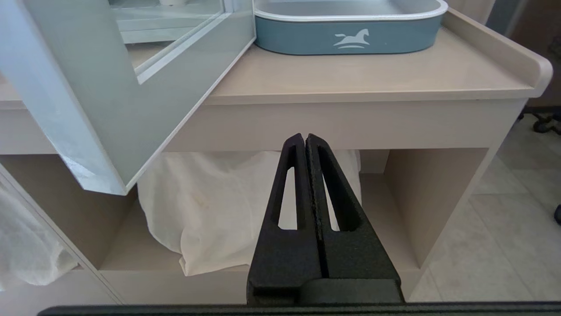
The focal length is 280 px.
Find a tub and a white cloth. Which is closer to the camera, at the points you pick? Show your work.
Tub: at (304, 26), depth ≈ 43.7 cm
White cloth: at (203, 190), depth ≈ 64.2 cm
Depths: 43.7 < 64.2
Closer: tub
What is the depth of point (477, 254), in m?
1.157
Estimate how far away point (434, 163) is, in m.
0.610
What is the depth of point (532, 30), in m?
1.410
